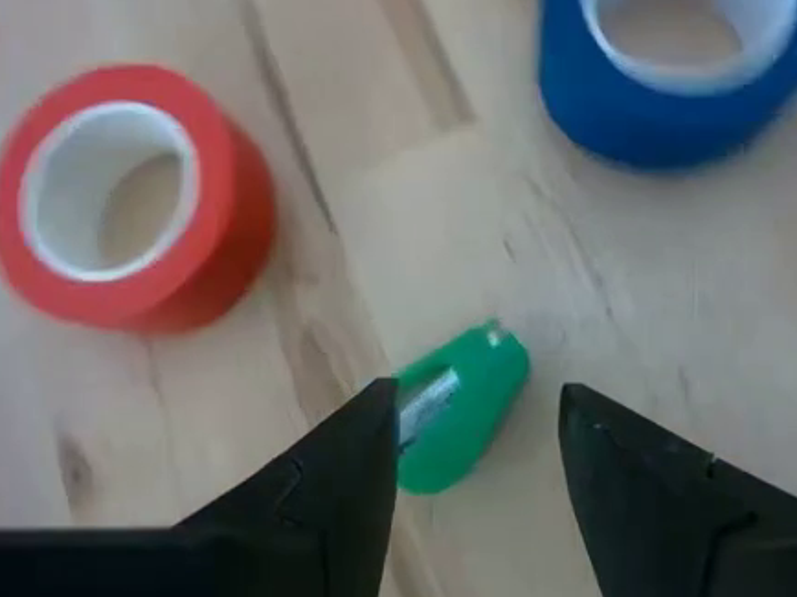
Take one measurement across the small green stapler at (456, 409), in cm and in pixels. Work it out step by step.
Actual size ≈ 2.4 cm
Endpoints: (397, 374), (494, 432)
Size in pixels = √((494 - 397)² + (432 - 374)²) = 113 px
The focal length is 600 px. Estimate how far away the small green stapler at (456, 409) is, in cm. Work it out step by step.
Distance from the camera = focal length × actual size / size in pixels = 600 × 2.4 / 113 = 12.7 cm
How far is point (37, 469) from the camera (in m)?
0.151
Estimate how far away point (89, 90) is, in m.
0.138
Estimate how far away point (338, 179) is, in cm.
15.3
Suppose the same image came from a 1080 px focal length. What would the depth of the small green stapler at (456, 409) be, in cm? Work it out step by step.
Distance from the camera = focal length × actual size / size in pixels = 1080 × 2.4 / 113 = 22.9 cm
